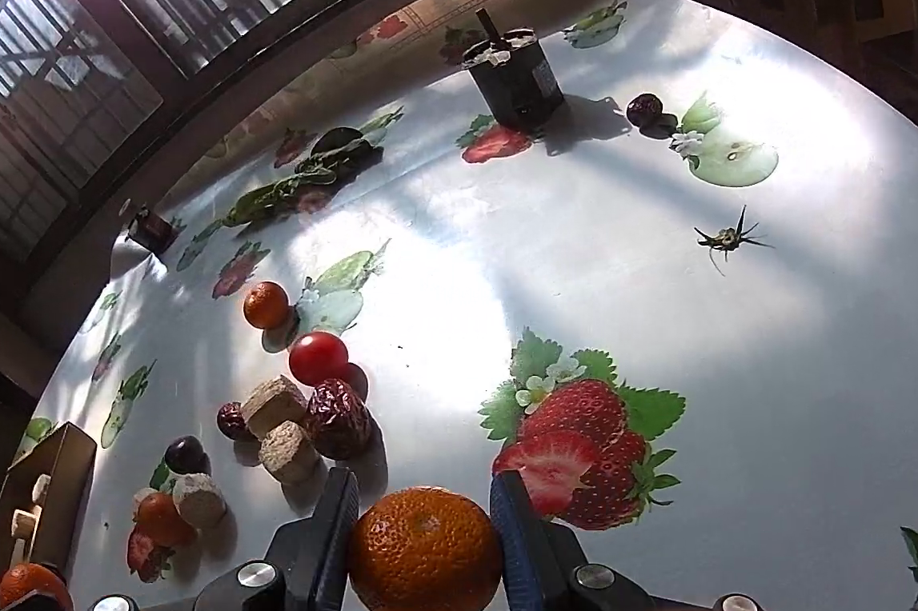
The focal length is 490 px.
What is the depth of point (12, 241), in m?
1.68
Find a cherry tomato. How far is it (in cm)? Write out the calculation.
Position in the image: (317, 359)
Endpoints: (290, 365), (347, 349)
Apparent size = √((347 − 290)² + (365 − 349)²) = 59 px
Physical size ≈ 3.2 cm
Distance = focal length × physical size ÷ apparent size = 490 × 3.2 ÷ 59 = 26.6 cm
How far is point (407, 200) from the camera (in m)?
0.35
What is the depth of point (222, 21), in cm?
112.9
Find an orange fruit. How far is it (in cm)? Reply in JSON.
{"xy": [424, 554], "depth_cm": 9.6}
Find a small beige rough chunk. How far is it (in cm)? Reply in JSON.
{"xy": [277, 402], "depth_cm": 24.8}
